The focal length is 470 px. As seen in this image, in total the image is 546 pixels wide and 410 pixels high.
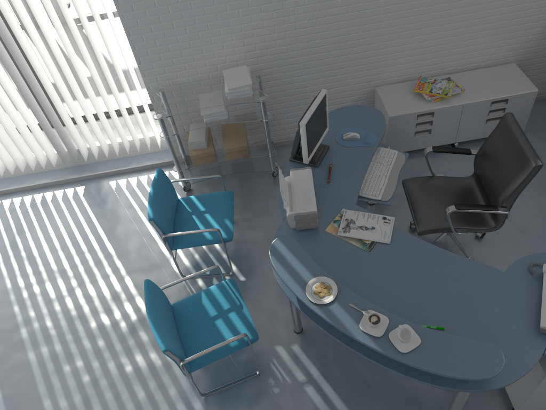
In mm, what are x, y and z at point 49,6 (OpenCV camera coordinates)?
(-1624, -1442, 3442)

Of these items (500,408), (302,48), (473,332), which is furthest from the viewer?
(302,48)

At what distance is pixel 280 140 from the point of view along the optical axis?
14.7 ft

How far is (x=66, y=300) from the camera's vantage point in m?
3.60

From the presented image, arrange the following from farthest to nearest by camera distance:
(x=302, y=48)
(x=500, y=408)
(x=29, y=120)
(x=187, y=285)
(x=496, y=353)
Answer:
(x=29, y=120) → (x=302, y=48) → (x=187, y=285) → (x=500, y=408) → (x=496, y=353)

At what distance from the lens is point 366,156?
3.17 m

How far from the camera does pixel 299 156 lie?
321 cm

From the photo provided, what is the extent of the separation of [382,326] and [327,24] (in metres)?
2.47

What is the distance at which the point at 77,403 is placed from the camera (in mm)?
3057

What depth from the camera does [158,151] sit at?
4.65 m

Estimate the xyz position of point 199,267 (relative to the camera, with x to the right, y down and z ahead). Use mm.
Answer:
(-567, 485, 3657)

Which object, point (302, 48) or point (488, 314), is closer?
point (488, 314)

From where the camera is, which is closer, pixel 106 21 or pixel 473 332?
pixel 473 332

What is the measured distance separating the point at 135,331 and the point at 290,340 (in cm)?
111

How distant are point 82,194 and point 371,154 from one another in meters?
2.71

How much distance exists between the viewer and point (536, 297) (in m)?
2.35

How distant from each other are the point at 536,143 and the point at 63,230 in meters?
4.17

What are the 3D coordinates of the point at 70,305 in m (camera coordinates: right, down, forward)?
(-1.53, 0.75, 3.57)

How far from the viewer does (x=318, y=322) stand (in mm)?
2407

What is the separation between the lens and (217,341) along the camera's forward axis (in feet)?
9.15

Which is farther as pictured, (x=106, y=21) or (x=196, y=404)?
(x=106, y=21)

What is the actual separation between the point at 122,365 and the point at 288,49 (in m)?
2.67

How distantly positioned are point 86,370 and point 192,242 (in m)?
1.11
